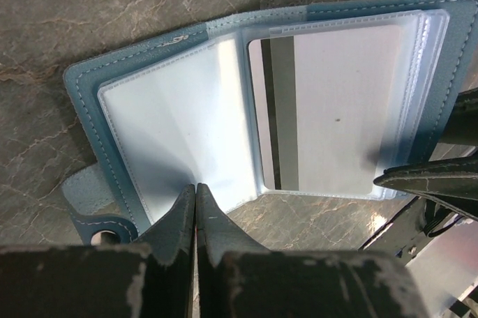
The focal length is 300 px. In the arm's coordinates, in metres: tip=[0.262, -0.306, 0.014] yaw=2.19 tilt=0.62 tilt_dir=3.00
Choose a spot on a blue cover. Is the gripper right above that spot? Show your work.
Blue cover: pixel (466, 4)
Spot straight below the gripper: (189, 183)
Offset right in the image ≈ 0.073 m
Offset up in the image ≈ 0.082 m
Image right, in the arm's axes = (cos(yaw), sin(yaw)) = (cos(2.19), sin(2.19)) = (-0.580, 0.814)
Image up, in the arm's axes = (-sin(yaw), cos(yaw)) = (-0.814, -0.580)
Move = offset right × image right + offset up × image up = 0.073 × (-0.580, 0.814) + 0.082 × (-0.814, -0.580) = (-0.109, 0.012) m
Goal = tip + move = (0.262, -0.306) + (-0.109, 0.012) = (0.153, -0.294) m
Distance to move = √((-0.109)² + 0.012²) = 0.110 m
Lined up (within 0.02 m)? 0.110 ≥ 0.02, so no
